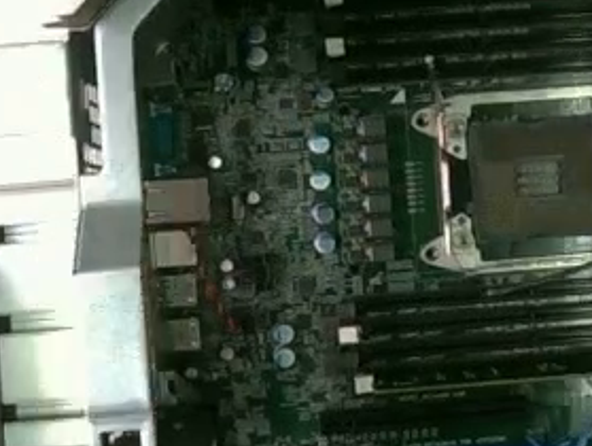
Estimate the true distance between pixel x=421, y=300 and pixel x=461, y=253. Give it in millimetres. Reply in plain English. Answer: A string stretched from pixel x=421, y=300 to pixel x=461, y=253 would measure 26 mm.
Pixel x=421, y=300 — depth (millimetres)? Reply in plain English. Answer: The picture puts pixel x=421, y=300 at a depth of 352 mm.
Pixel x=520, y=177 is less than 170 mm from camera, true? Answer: No.
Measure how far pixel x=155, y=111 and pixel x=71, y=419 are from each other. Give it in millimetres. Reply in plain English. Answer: The distance from pixel x=155, y=111 to pixel x=71, y=419 is 142 mm.
